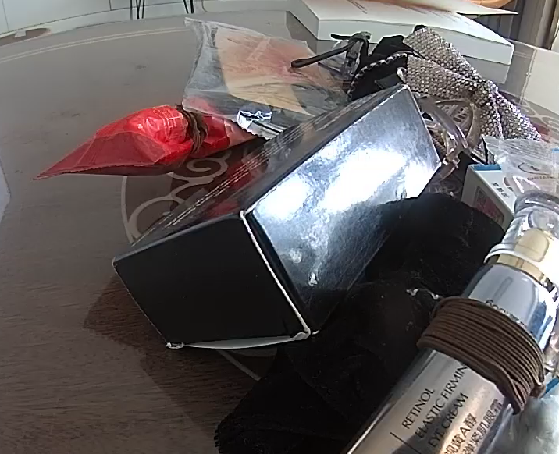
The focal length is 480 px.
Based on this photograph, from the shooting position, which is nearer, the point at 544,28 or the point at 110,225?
the point at 110,225

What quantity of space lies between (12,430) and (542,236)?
15.0 cm

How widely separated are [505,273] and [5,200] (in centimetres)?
21.0

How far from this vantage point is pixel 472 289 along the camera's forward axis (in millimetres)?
95

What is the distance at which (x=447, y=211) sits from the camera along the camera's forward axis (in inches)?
5.33

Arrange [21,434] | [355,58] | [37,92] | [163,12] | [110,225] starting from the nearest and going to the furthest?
[21,434]
[110,225]
[355,58]
[37,92]
[163,12]

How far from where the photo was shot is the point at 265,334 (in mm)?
111

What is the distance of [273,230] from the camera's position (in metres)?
0.102

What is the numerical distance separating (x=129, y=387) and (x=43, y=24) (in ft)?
9.332

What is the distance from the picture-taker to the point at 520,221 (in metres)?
0.107

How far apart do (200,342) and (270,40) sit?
256mm

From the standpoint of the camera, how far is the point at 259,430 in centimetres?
10.3

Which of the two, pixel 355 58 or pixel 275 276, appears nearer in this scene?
pixel 275 276

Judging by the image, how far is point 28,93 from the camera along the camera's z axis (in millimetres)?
319

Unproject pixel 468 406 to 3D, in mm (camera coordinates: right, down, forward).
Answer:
(36, 31, 80)

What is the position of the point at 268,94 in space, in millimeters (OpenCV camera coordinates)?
(-5, -66, 233)

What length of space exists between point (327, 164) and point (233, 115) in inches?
3.56

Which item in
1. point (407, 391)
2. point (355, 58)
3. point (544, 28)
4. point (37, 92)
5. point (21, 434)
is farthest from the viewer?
point (544, 28)

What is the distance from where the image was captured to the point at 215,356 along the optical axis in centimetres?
13.9

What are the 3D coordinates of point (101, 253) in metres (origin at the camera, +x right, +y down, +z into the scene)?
(-0.067, 0.008, 0.174)

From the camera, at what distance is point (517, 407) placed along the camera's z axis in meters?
0.081

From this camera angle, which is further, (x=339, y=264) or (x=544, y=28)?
(x=544, y=28)

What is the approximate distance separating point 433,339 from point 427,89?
0.503 ft
